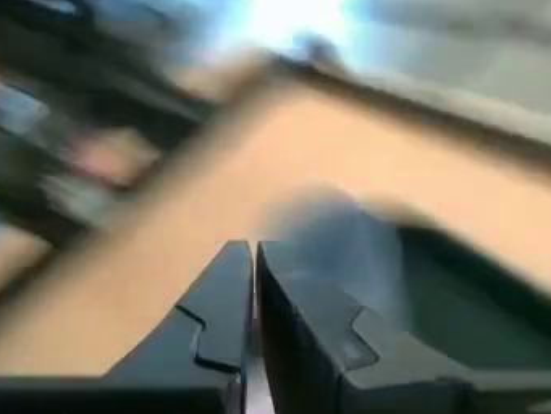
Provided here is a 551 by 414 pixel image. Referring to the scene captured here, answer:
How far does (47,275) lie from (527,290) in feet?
1.581

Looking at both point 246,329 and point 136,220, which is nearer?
point 246,329

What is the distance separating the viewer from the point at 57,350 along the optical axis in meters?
0.512

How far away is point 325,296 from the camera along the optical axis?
81mm

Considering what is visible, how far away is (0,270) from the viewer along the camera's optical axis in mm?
617

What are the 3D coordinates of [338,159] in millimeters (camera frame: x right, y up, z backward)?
(60, 47, -521)

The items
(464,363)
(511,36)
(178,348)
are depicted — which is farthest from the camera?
(511,36)

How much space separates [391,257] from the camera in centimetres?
42.5

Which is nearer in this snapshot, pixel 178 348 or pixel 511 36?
pixel 178 348

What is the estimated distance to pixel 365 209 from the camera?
1.532 ft

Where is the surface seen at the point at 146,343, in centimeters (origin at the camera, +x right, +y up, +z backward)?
(-1.6, -1.7, -6.4)

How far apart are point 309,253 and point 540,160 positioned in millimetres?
195

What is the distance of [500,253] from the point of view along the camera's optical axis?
39.9 cm

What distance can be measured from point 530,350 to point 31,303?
48.5cm

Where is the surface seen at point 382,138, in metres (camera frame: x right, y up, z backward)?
(0.100, 0.067, -0.516)

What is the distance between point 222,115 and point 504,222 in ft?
1.169

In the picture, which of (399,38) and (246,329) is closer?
(246,329)

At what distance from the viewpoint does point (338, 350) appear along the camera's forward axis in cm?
6.6

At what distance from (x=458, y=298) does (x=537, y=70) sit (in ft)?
4.841

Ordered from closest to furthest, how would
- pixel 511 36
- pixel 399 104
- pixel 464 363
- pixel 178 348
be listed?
pixel 178 348
pixel 464 363
pixel 399 104
pixel 511 36

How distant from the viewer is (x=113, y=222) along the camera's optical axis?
60.0cm

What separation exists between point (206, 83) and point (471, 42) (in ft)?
4.513

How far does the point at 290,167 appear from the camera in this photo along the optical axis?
1.767ft
